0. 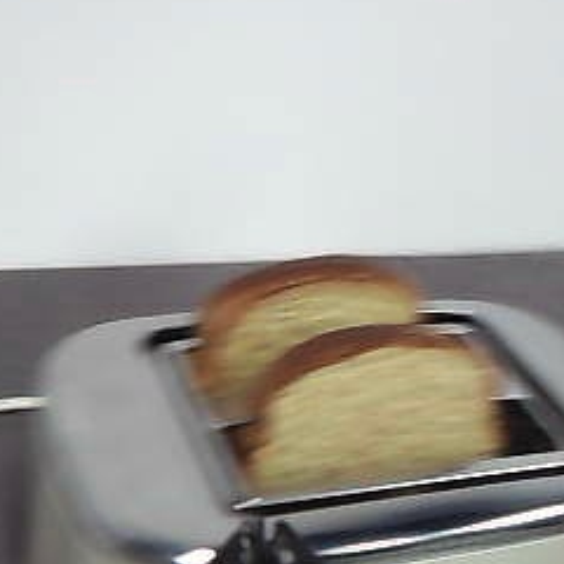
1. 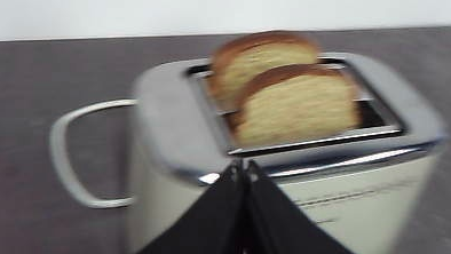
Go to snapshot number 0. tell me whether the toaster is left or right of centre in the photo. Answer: right
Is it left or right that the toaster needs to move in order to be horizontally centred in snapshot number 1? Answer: left
